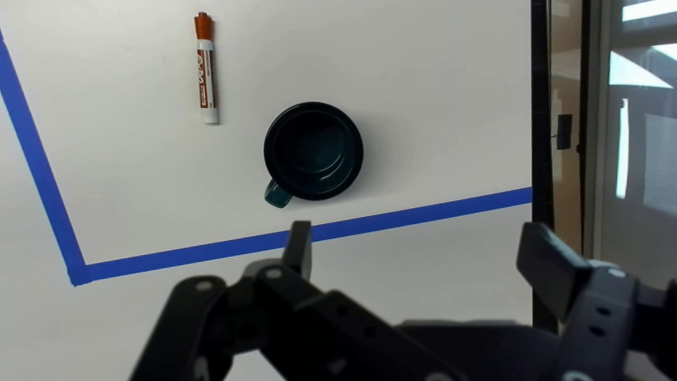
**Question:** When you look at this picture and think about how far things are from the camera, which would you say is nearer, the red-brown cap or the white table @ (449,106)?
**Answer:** The red-brown cap

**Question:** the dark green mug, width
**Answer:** ~4.1 inches

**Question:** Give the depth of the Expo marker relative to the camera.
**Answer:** ~17.3 inches

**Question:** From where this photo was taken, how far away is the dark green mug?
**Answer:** ~19.0 inches

